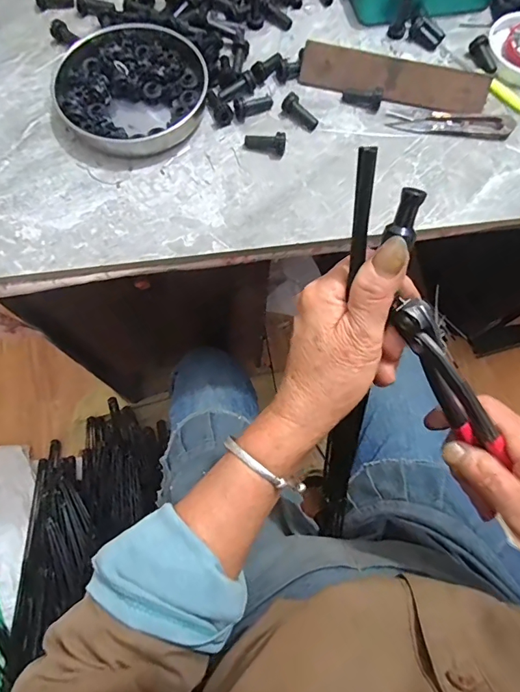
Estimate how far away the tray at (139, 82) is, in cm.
40.7
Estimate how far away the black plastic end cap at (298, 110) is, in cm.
40.8
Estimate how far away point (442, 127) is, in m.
0.412
